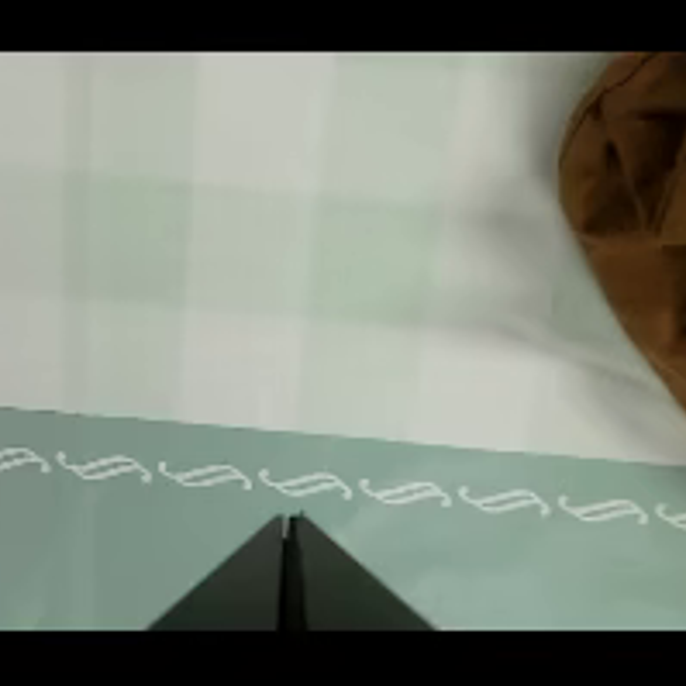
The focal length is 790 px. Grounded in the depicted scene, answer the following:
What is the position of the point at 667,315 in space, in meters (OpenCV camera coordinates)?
(0.106, -0.009, 0.271)

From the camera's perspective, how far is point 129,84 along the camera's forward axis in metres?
0.24

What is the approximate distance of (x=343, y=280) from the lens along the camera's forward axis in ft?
0.88

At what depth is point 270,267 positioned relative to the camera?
0.26 m

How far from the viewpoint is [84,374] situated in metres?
0.27

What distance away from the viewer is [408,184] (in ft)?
0.86

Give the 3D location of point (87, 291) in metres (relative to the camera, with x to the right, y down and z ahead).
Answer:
(-0.086, -0.017, 0.261)

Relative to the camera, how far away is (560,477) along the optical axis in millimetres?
296

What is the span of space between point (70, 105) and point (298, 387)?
0.12 m

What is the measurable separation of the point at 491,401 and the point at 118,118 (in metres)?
0.16

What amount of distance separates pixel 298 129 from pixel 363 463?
11.9cm

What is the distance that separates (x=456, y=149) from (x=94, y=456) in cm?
16.2

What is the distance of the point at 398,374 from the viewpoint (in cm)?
27.9

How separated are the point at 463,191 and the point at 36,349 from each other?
153 millimetres

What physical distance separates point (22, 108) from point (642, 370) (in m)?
0.23

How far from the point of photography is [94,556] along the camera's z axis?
287 mm

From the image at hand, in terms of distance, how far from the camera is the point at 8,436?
271 mm

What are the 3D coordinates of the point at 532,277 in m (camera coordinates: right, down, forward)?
(0.064, -0.022, 0.274)
